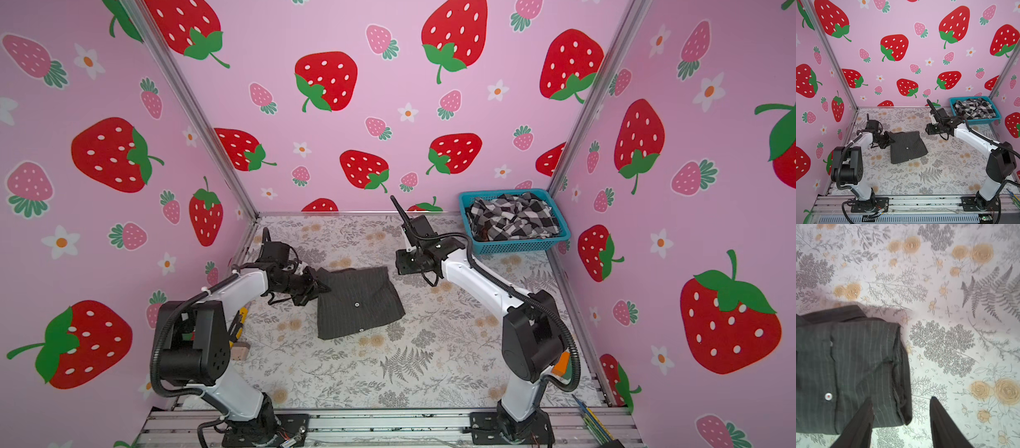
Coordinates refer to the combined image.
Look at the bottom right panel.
Prompt: Operator check: the shirt seen at 832,369 left or right of TCP? Tell me briefly.
Response: Pretty sure it's left.

Prompt: What's the depth of the shirt seen at 832,369 in this frame? No need to be exact. Tell me briefly.
Response: About 23 cm from the camera.

